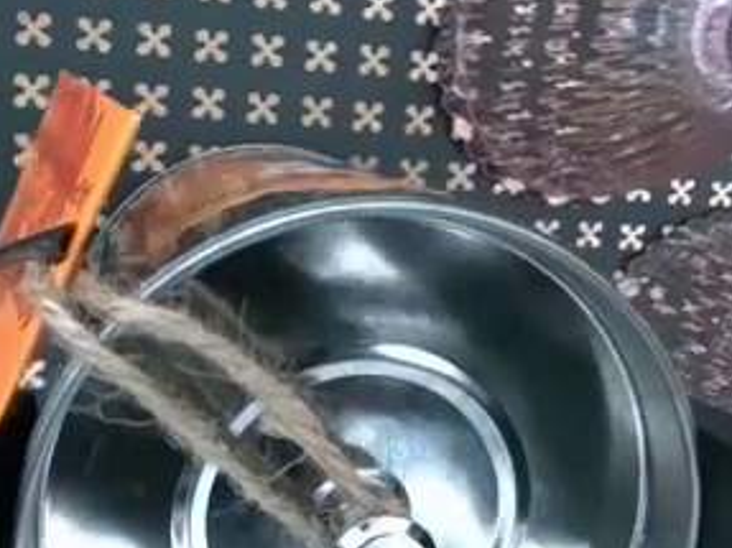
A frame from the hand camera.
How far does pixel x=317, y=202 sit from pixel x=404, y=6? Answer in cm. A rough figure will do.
10 cm
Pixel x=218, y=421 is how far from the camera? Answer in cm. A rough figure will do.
8 cm
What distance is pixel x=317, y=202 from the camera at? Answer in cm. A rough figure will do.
8 cm
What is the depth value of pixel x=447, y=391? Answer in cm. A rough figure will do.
9 cm
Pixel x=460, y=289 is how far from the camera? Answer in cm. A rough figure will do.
9 cm
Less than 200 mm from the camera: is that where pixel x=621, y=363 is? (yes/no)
yes
